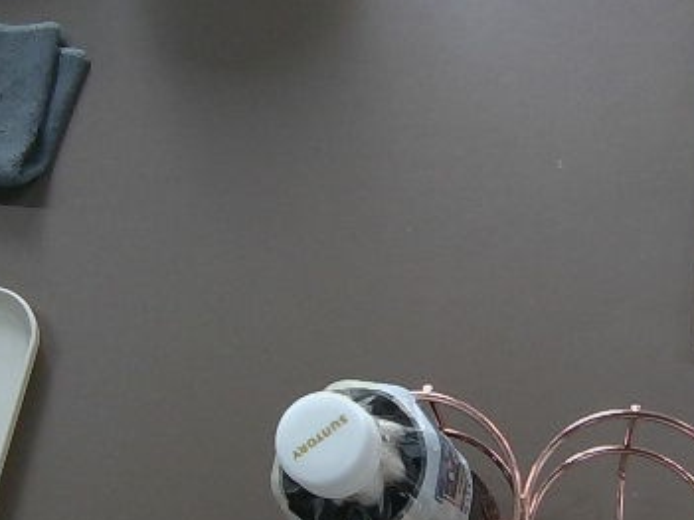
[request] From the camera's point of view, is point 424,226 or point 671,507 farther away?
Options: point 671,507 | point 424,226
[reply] point 424,226
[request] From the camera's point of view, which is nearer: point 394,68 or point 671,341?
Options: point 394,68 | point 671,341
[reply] point 671,341
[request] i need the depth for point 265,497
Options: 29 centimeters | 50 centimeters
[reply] 50 centimeters
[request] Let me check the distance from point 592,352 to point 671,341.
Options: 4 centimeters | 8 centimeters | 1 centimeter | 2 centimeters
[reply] 4 centimeters
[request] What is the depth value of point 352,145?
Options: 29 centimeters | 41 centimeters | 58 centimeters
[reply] 58 centimeters
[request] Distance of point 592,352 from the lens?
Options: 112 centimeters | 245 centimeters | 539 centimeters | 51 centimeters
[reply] 51 centimeters
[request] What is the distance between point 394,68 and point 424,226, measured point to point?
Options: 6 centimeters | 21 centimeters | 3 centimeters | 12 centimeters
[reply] 12 centimeters
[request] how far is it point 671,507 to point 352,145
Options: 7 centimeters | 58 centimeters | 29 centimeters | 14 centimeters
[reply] 29 centimeters
